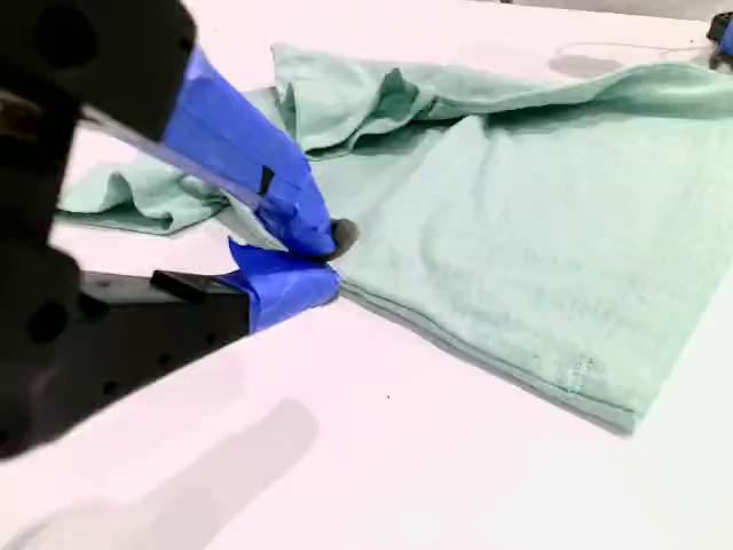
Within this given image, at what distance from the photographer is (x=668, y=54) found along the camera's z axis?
0.363m

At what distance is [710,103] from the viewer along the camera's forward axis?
0.259 metres

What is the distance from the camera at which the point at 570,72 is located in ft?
1.123
